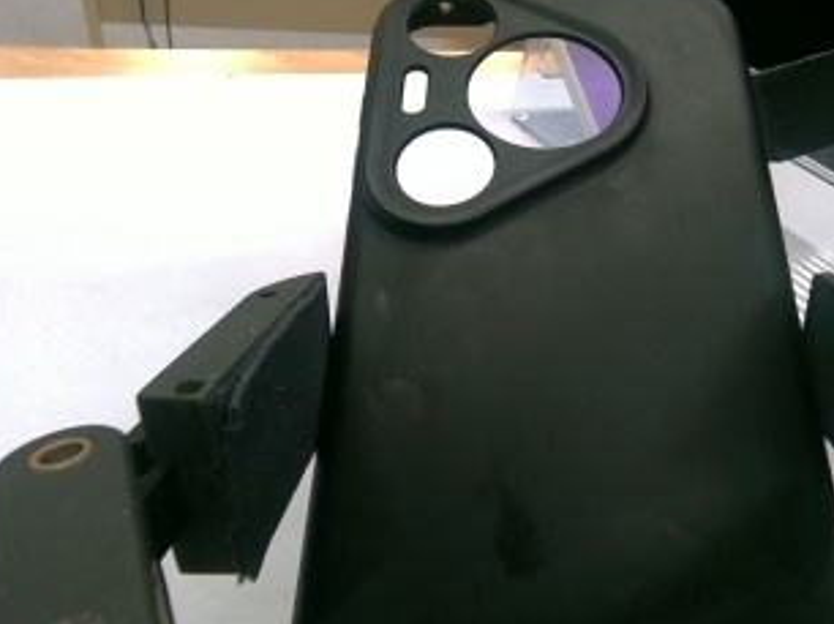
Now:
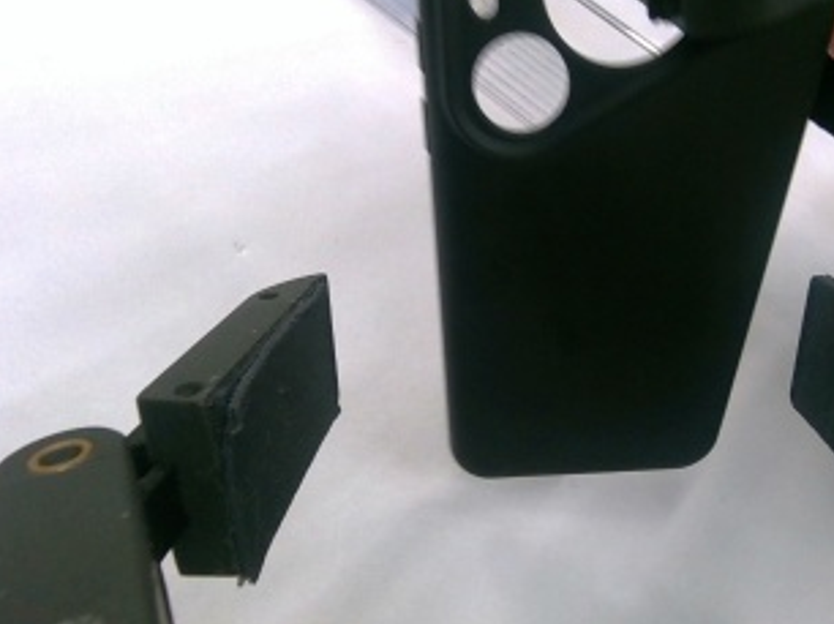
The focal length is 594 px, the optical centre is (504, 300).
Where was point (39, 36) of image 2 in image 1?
[292, 165]
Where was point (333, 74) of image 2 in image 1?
hidden
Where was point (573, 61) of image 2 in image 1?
moved
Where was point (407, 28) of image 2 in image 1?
hidden
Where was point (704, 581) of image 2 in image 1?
out of view
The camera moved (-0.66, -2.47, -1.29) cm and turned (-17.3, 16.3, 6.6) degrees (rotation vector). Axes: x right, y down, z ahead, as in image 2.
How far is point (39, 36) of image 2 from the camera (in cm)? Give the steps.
In image 1: (292, 165)
Lens distortion: small
Corrected for the turn = (292, 165) rotated by (17.3, -16.3, -6.6) degrees = (-8, -45)
Shift in y = -45 - 36 = -81 px
Pixels from centre = -45 - 300 = -345 px
Depth = (focal length * move down - pixels from centre * move ahead) / shift = (594 * (-2.47) - (-345) * (-1.29)) / (-81) = (-1467.18 - 445.05) / (-81) = -1912.23 / (-81) = 23.6 cm
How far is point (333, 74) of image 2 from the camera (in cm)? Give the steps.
In image 1: hidden, so can't triangulate
Estimated depth ≈ 29.2 cm
